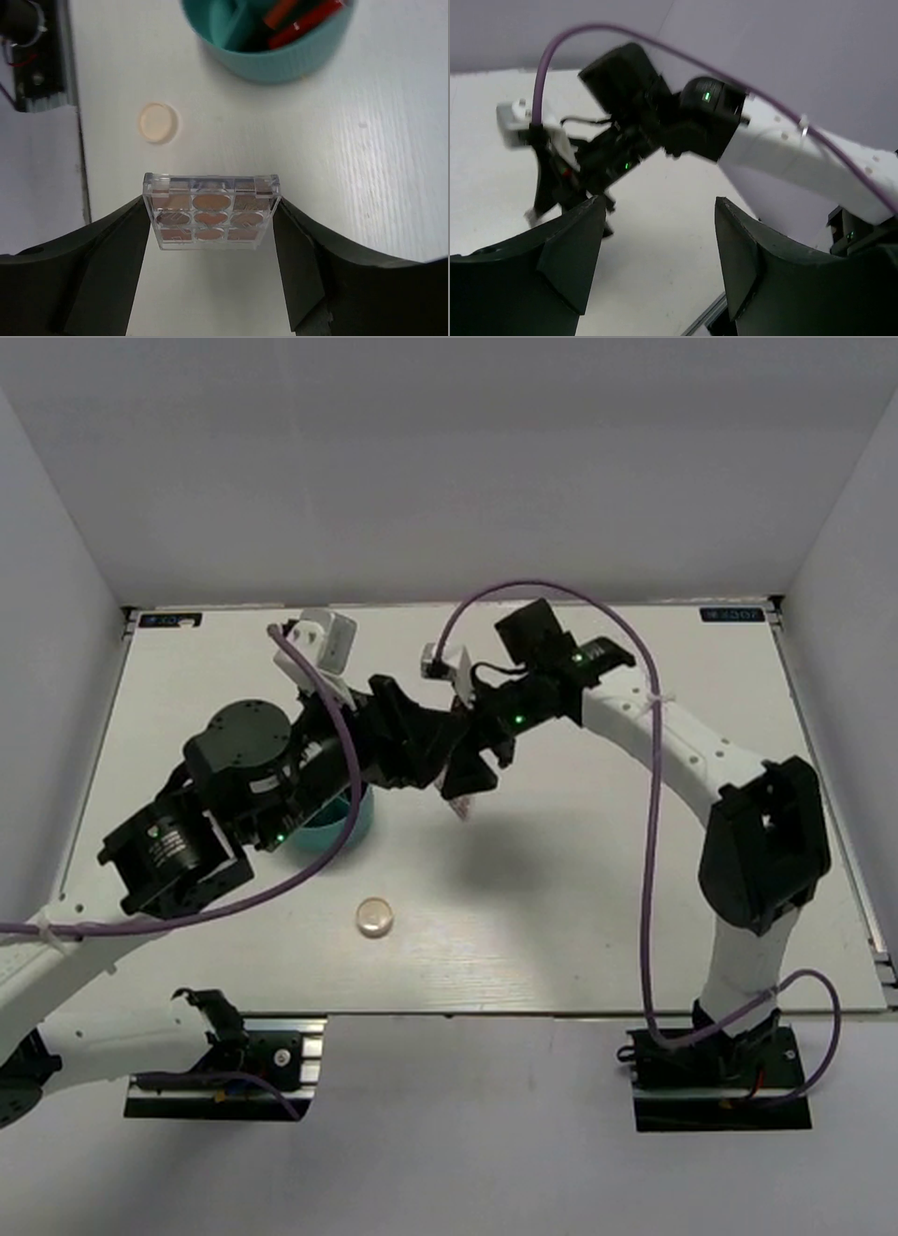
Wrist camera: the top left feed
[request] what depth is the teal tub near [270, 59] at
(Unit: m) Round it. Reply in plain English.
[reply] The teal tub near [270, 59] sits 0.22 m from the camera.
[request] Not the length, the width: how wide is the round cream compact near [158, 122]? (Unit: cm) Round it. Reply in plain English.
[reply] To fit around the round cream compact near [158, 122], the fingers should spread 5 cm.
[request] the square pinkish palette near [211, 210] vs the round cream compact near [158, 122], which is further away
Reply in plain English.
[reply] Of the square pinkish palette near [211, 210] and the round cream compact near [158, 122], the more remote from the camera is the round cream compact.
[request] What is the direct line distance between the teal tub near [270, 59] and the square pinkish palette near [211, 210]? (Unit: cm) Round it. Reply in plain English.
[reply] The straight-line distance between the teal tub near [270, 59] and the square pinkish palette near [211, 210] is 14 cm.
